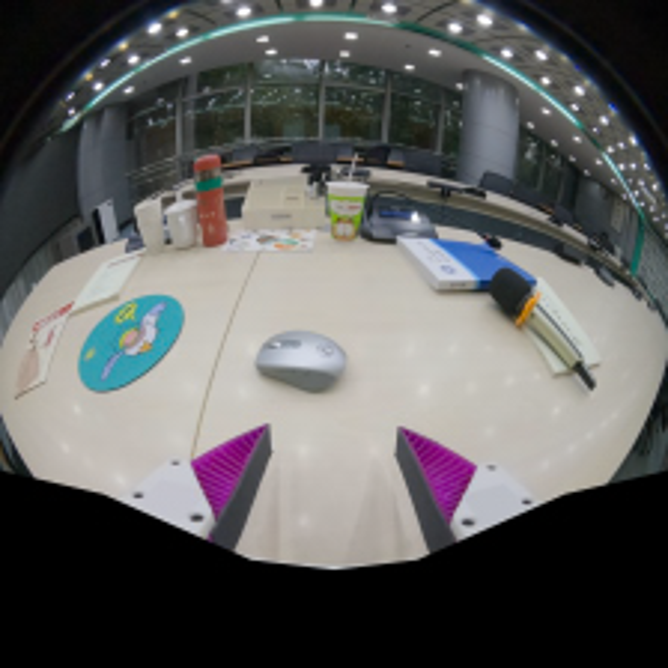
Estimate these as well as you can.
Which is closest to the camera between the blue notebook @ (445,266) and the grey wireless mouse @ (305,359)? Pretty sure it's the grey wireless mouse.
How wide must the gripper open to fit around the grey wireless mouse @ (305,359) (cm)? Around 5.7 cm, I'd say.
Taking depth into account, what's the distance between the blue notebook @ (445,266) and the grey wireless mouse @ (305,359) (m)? The distance is about 0.346 m.
